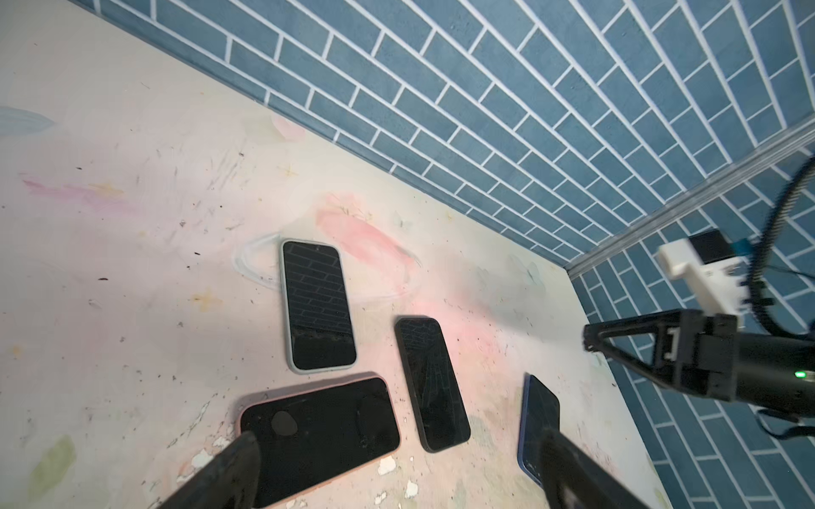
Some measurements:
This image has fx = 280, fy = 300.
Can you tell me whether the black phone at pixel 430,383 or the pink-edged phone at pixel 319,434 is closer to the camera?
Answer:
the pink-edged phone
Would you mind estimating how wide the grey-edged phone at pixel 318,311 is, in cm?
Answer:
7.2 cm
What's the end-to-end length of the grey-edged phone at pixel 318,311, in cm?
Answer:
14.7 cm
